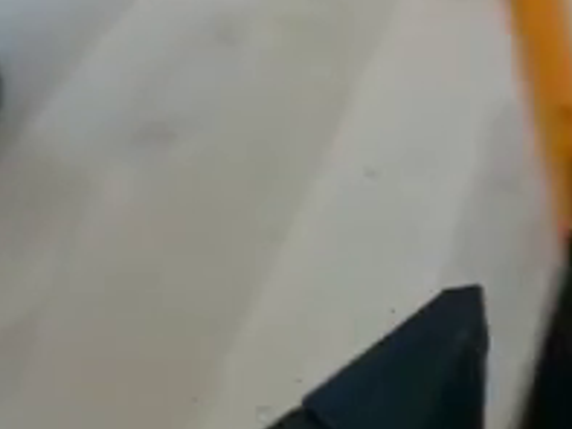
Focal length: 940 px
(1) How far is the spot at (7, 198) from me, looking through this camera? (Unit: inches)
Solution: 11.8 in
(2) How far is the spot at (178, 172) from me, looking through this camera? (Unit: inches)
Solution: 11.6 in
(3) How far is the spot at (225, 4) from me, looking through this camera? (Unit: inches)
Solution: 13.6 in
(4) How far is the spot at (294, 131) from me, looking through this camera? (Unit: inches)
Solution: 11.6 in
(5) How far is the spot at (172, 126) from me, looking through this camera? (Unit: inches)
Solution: 12.1 in
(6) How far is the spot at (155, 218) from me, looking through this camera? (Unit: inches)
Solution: 11.2 in
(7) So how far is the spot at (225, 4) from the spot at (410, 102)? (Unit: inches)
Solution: 3.4 in
